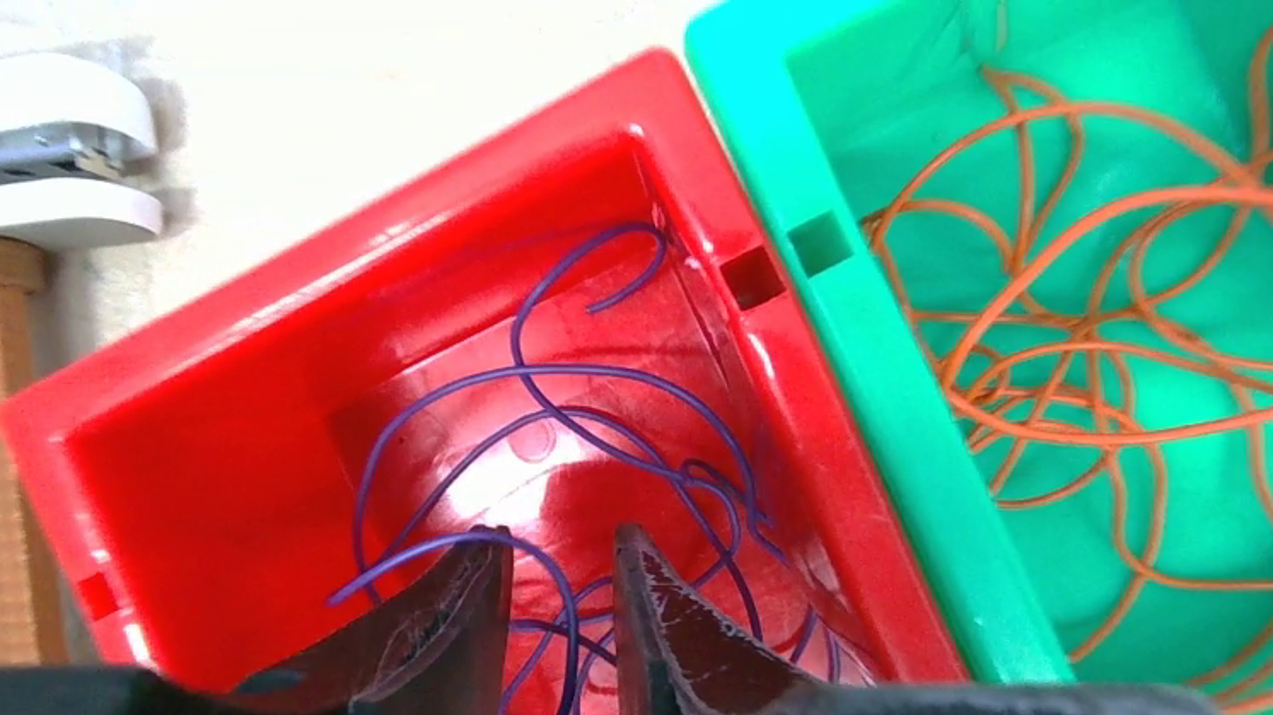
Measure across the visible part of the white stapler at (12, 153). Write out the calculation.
Real span ≈ 4.1 cm
Edges: (12, 57), (12, 238)
Span in pixels = 238 - 57 = 181 px
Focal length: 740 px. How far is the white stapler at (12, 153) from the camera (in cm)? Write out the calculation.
Distance from the camera = focal length × real span / span in pixels = 740 × 4.1 / 181 = 16.8 cm
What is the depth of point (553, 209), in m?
0.114
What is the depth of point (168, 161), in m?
0.194
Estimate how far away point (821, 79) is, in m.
0.107
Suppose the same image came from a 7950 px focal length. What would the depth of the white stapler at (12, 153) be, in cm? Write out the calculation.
Distance from the camera = focal length × real span / span in pixels = 7950 × 4.1 / 181 = 180.1 cm
